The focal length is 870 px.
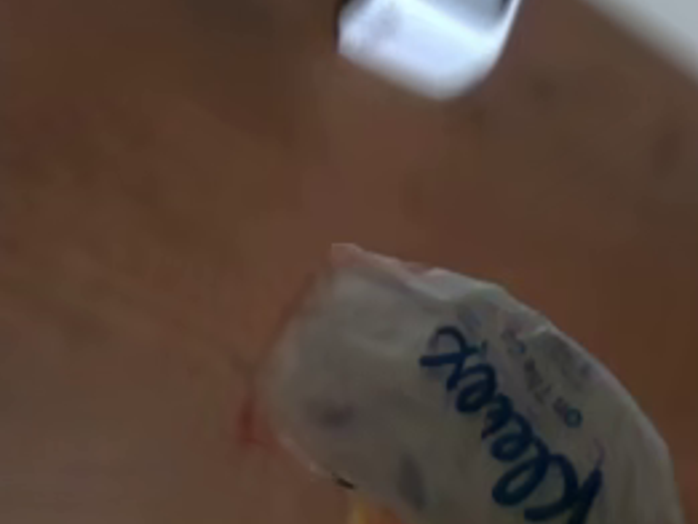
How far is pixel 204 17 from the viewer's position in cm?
49.2

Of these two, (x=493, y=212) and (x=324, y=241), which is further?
(x=493, y=212)

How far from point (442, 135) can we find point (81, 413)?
0.27 m

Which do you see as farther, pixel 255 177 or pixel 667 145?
pixel 667 145

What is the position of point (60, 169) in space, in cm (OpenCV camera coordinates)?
(-13.3, -4.4, 44.7)

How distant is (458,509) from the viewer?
67 mm

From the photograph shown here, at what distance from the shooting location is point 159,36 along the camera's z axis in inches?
18.82

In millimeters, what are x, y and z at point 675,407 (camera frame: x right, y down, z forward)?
(253, 114, 645)

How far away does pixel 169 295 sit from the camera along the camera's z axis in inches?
18.30

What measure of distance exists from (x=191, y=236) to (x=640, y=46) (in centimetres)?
41.0

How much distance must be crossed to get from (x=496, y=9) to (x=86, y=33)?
0.22 metres

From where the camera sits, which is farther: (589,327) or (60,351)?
(589,327)

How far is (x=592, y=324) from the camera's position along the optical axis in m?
0.61

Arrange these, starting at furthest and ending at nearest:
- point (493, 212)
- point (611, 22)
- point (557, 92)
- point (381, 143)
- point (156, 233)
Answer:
point (611, 22) → point (557, 92) → point (493, 212) → point (381, 143) → point (156, 233)

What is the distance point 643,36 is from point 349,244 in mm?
337

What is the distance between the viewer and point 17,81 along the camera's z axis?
0.44 meters

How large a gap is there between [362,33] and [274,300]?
0.16m

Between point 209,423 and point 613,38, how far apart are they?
426 mm

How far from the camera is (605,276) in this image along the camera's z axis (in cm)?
62.3

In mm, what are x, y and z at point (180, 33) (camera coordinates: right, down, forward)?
(-86, -121, 484)

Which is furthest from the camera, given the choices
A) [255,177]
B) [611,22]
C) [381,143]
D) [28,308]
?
[611,22]

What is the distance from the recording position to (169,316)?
1.521 feet

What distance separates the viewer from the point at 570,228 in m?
0.61
